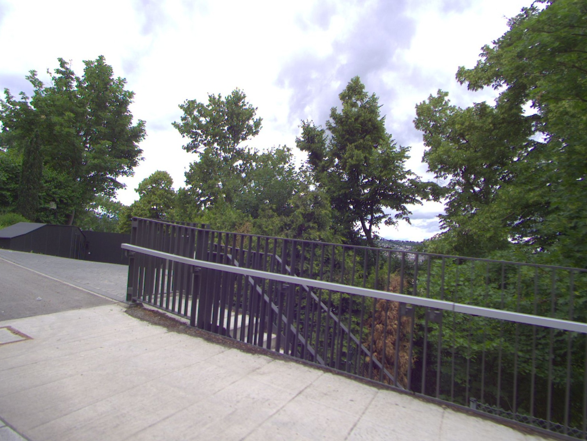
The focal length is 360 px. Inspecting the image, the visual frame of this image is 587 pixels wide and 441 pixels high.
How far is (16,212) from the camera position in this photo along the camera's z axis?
1482 cm

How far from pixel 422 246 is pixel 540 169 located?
9.29 meters

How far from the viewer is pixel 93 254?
17540 millimetres

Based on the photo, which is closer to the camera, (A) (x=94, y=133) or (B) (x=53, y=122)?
(B) (x=53, y=122)

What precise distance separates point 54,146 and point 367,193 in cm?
1764

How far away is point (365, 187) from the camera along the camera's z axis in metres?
20.4

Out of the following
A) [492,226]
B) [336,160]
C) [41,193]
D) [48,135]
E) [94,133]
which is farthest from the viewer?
[336,160]

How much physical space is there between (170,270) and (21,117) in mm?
17307

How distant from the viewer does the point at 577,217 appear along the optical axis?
5.85 metres

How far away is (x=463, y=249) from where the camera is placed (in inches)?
625

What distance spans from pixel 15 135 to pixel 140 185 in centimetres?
2059

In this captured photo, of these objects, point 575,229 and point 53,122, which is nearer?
point 575,229

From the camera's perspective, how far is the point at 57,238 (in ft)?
40.1

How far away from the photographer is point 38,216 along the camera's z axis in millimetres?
14932

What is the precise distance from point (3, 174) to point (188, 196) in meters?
13.9

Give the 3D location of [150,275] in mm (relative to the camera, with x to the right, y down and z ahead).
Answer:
(-2145, 801, 5312)

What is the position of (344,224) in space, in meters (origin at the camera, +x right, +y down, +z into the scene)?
(2.80, 0.21, 20.34)

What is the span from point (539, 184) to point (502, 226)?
4069 millimetres

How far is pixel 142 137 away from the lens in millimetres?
19426

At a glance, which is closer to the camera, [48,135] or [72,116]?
[72,116]

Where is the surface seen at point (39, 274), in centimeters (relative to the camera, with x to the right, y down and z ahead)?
(-506, 103, 689)

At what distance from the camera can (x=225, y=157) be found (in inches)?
1086

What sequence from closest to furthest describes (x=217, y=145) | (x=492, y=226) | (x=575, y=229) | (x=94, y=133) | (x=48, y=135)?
(x=575, y=229), (x=492, y=226), (x=48, y=135), (x=94, y=133), (x=217, y=145)
